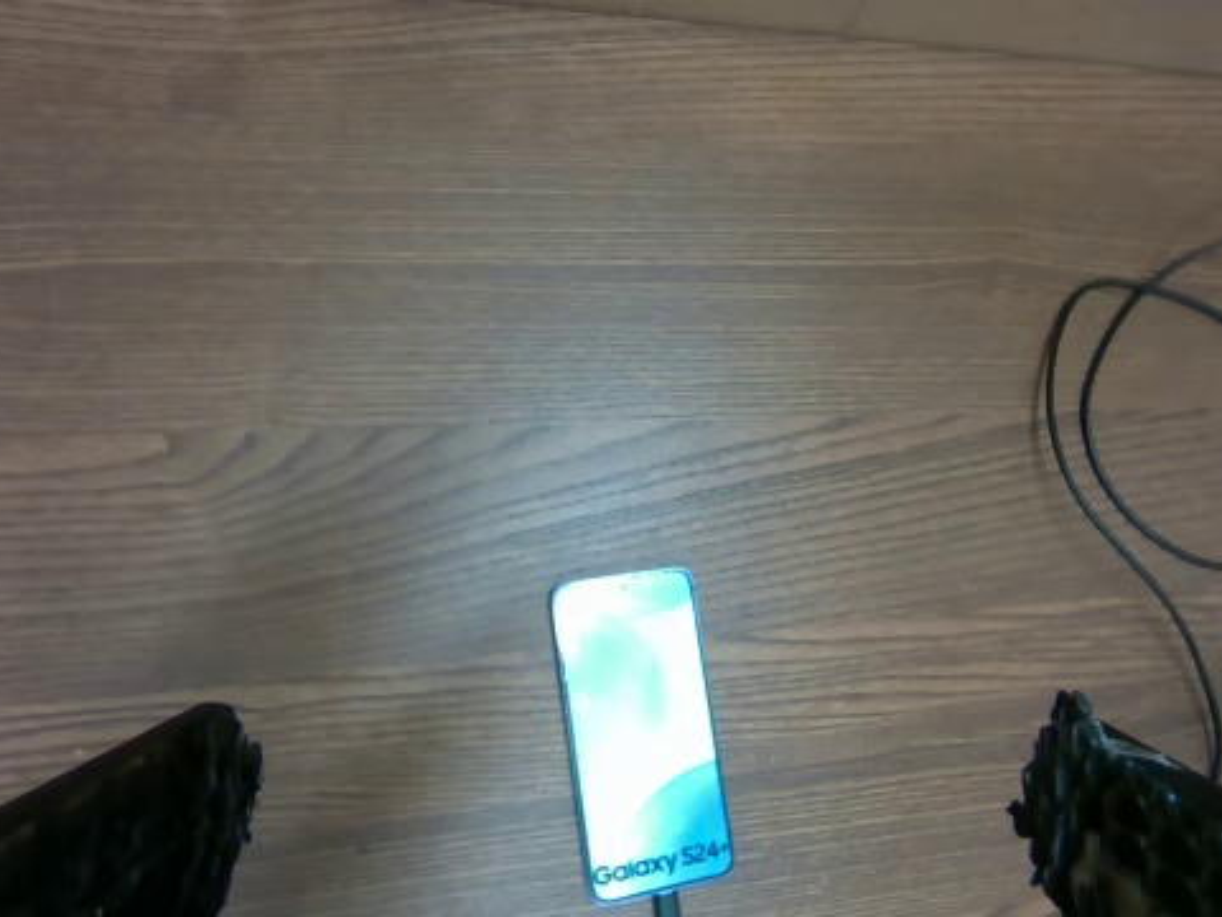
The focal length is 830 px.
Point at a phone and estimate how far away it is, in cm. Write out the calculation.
Pixel: (655, 818)
Edges: (572, 744), (710, 725)
Size in the image = sqrt((710 - 572)^2 + (744 - 725)^2) = 139 px
Physical size ≈ 7.1 cm
Depth = focal length * physical size / size in the image = 830 * 7.1 / 139 = 42.4 cm
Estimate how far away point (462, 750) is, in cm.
40.7
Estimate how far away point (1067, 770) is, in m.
0.091
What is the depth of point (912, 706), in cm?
46.8
